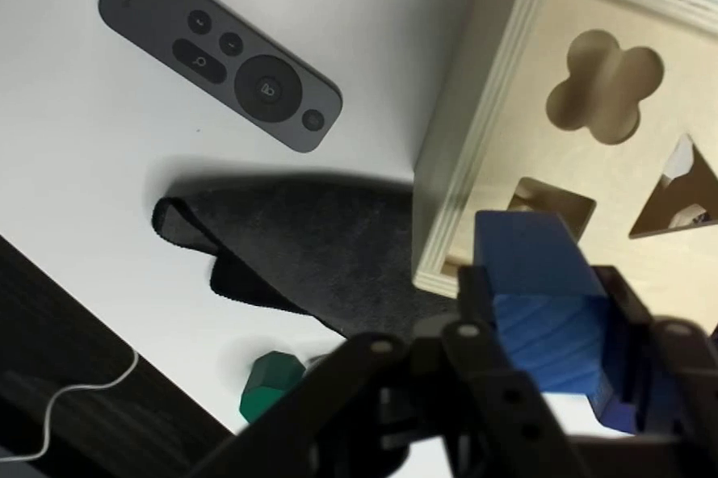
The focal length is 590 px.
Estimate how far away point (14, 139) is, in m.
0.363
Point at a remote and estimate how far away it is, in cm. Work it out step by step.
Location: (173, 20)
Edge pixels: (196, 84), (240, 19)
Apparent size = √((240 − 196)² + (84 − 19)²) = 78 px
Physical size ≈ 4.6 cm
Distance = focal length × physical size ÷ apparent size = 590 × 4.6 ÷ 78 = 34.8 cm
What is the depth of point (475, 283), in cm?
15.3
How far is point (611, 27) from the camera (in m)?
0.216
